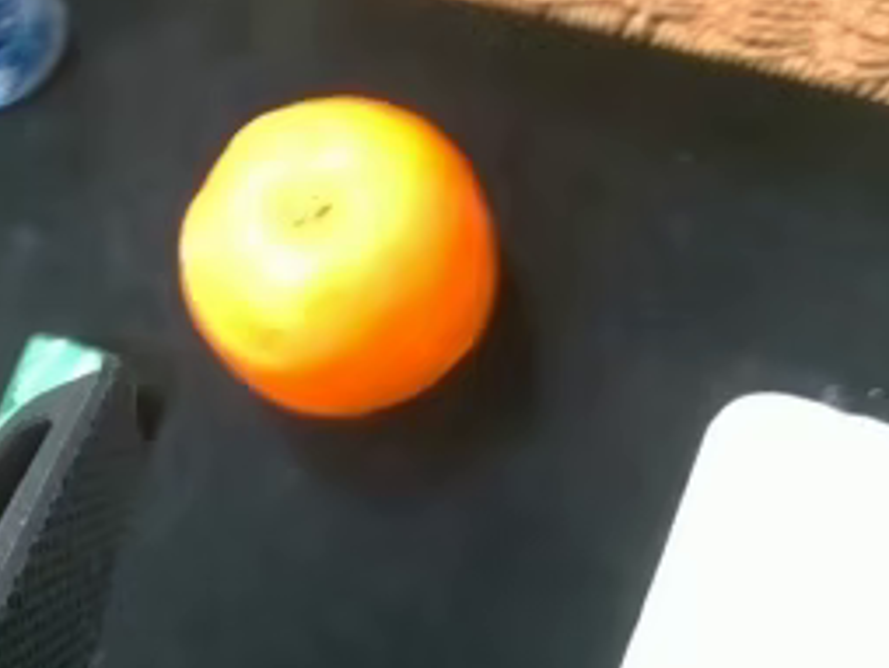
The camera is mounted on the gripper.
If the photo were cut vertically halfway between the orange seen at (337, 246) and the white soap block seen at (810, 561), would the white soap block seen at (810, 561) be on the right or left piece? Right.
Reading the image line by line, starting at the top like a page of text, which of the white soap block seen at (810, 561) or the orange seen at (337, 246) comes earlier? The orange.
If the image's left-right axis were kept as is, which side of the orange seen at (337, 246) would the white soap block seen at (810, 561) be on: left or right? Right.
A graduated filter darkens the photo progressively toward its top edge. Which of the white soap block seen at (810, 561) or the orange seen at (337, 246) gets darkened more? The orange.
